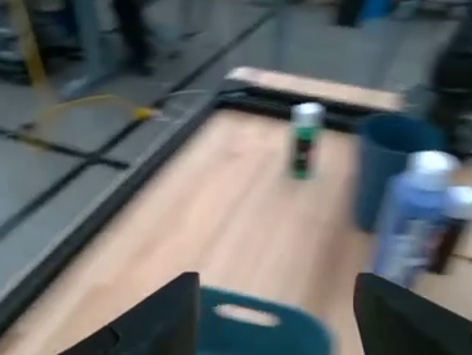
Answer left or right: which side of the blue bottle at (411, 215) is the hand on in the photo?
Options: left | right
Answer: left
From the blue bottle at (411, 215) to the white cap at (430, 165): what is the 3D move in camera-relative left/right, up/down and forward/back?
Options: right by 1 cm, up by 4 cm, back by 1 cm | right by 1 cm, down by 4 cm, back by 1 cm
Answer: right by 1 cm, up by 4 cm, back by 1 cm
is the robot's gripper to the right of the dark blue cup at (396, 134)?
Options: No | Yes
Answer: No
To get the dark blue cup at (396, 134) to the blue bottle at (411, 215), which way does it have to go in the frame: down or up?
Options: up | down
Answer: down
